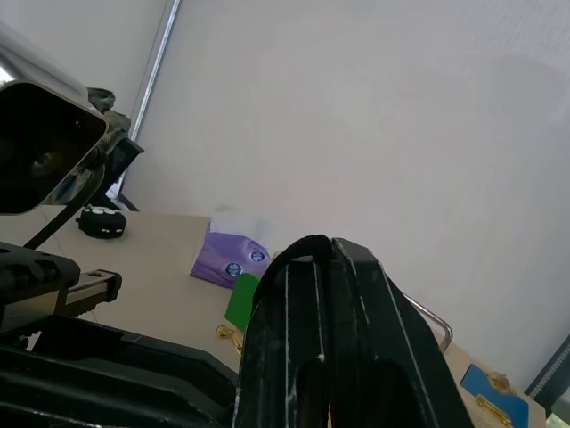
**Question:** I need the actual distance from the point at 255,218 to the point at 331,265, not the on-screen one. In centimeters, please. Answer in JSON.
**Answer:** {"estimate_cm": 49.5}

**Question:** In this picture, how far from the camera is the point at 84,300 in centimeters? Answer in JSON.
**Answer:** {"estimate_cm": 13.9}

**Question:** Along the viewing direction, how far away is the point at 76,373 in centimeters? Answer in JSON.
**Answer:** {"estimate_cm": 7.8}

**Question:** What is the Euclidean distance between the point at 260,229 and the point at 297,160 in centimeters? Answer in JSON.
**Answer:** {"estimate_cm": 28.4}

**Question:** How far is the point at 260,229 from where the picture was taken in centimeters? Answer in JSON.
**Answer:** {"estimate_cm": 56.2}

